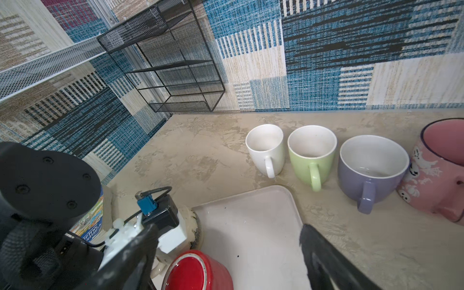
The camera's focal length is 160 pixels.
If the robot collected items in top-down order as shown in the photo, which of the white mug @ (264, 137) or the red mug @ (195, 272) would be collected earlier?
The white mug
Scanning the image column by column from left to right, which do you reach first, the green mug @ (311, 142) or the red mug @ (195, 272)?
The red mug
In Hebrew reading order, which of the red mug @ (195, 272) or the green mug @ (311, 142) would be read last?
The red mug
Sweeping upward from the bottom border of the picture, would the red mug @ (195, 272) be reached before the green mug @ (311, 142)?
Yes
